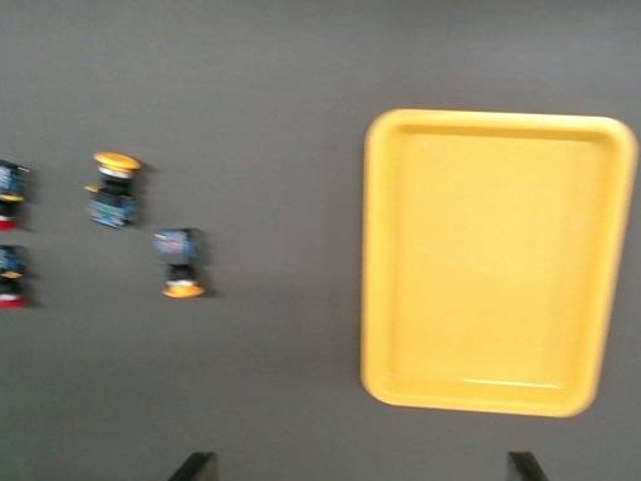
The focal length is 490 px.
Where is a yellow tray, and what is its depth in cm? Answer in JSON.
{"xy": [496, 212], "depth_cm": 53.7}
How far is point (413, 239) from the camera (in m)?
0.55
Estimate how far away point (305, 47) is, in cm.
51.0
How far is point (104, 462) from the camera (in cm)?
69.5
